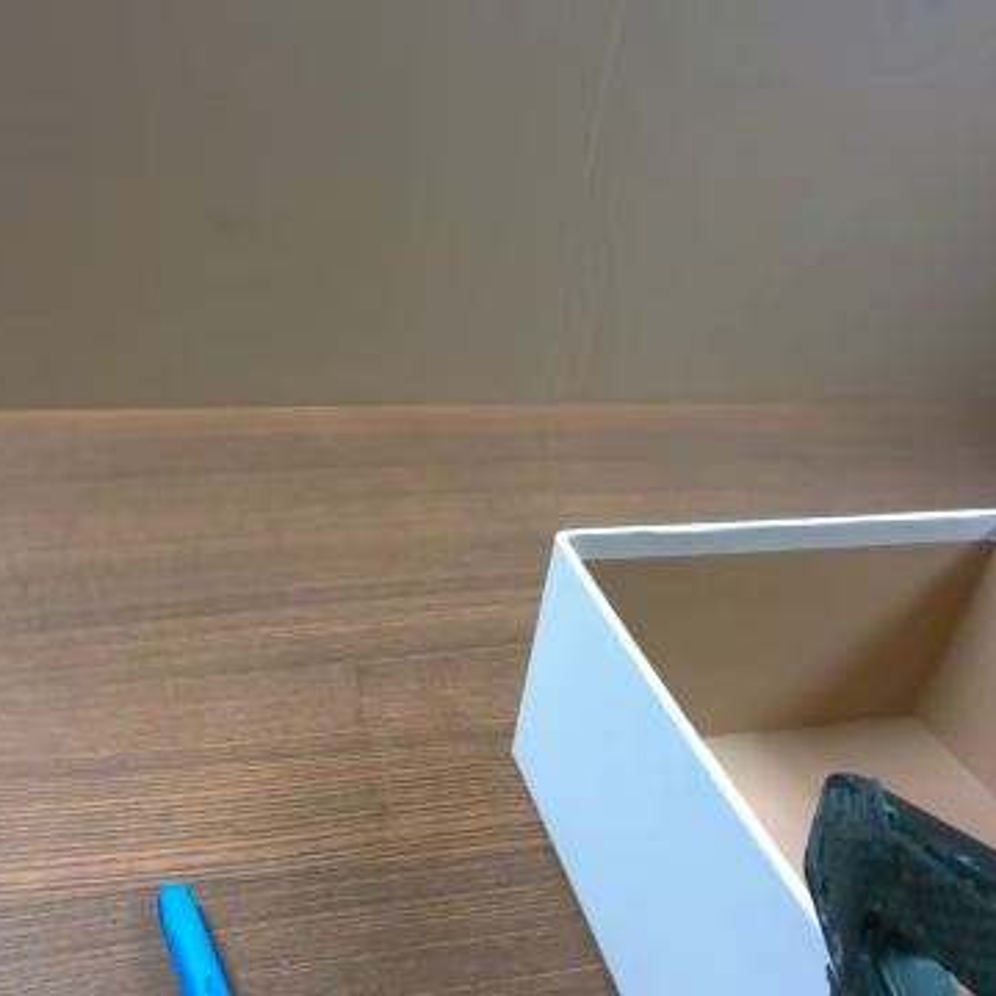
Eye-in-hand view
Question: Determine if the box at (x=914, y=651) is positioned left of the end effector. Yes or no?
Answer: No

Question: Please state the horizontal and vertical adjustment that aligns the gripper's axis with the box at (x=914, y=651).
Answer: Right by 0.216 meters, then down by 0.142 meters

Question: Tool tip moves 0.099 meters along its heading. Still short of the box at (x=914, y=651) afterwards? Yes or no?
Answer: Yes

